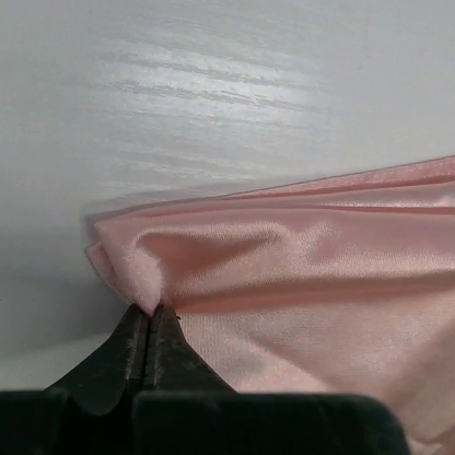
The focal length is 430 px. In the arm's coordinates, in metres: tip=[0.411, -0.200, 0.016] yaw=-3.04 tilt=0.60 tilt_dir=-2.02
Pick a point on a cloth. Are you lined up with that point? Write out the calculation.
Cloth: pixel (366, 282)
Spot straight below the gripper: (151, 311)
Gap right in the picture ≈ 0.090 m
Gap up in the picture ≈ -0.001 m
Picture right, in the arm's axes = (cos(yaw), sin(yaw)) = (cos(-3.04), sin(-3.04)) = (-0.995, -0.101)
Picture up, in the arm's axes = (-sin(yaw), cos(yaw)) = (0.101, -0.995)
Move = gap right × picture right + gap up × picture up = 0.090 × (-0.995, -0.101) + (-0.001) × (0.101, -0.995) = (-0.090, -0.008) m
Goal = tip + move = (0.411, -0.200) + (-0.090, -0.008) = (0.321, -0.208) m
Length of the move = √((-0.090)² + (-0.008)²) = 0.090 m
Lined up (within 0.02 m)? 0.090 ≥ 0.02, so no
